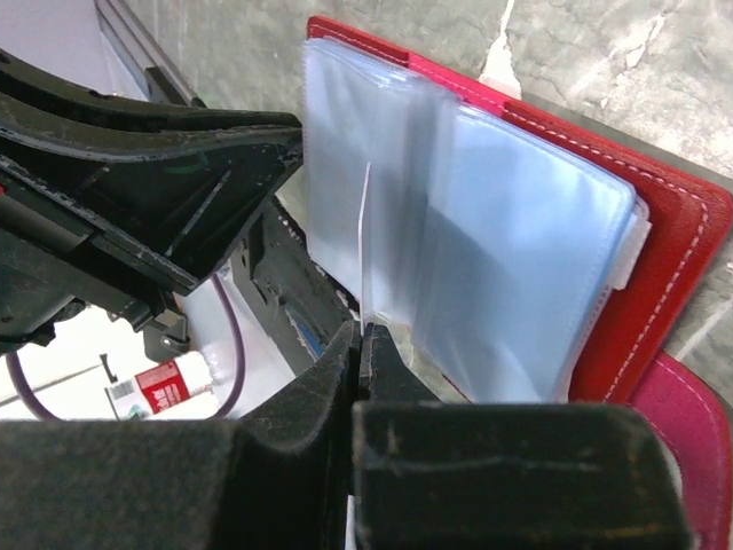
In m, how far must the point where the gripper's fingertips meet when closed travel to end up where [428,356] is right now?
0.052

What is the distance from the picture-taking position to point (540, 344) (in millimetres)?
136

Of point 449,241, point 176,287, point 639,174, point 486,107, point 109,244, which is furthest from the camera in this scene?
point 176,287

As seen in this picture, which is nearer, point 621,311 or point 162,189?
point 621,311

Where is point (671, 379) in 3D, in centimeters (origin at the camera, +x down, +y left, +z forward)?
(2.4, -7.1, 11.2)

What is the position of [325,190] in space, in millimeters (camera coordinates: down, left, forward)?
(-34, 16, 203)

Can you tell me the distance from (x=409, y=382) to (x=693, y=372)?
6.7 cm

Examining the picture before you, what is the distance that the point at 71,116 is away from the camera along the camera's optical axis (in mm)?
178

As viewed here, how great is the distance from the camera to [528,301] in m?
0.135

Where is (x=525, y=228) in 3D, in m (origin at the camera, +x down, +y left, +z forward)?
(-0.012, -0.042, 0.129)

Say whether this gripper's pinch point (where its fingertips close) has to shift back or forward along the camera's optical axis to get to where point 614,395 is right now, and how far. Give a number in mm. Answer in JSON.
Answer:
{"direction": "back", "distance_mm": 25}

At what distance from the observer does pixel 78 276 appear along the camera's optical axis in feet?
0.572

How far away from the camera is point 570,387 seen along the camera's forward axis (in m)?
0.136

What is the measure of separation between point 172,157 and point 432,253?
0.102 m

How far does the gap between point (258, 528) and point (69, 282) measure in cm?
16.3

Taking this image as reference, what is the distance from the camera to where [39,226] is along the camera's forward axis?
16.4cm

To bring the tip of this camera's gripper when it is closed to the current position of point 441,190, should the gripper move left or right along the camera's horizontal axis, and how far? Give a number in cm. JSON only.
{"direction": "right", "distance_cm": 2.3}

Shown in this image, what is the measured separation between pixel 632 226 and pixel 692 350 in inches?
1.25

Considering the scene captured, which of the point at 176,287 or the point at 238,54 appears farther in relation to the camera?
the point at 238,54

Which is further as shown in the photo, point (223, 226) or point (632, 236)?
point (223, 226)

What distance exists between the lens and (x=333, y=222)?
0.672ft

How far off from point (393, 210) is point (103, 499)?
15.1 cm

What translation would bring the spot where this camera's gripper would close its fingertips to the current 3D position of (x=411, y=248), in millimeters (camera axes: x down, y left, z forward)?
(-28, -16, 30)

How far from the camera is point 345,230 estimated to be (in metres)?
0.200

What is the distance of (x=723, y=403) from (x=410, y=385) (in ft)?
0.235

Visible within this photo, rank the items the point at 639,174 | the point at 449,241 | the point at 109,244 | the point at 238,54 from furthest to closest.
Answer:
1. the point at 238,54
2. the point at 109,244
3. the point at 449,241
4. the point at 639,174

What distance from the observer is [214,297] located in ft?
1.668
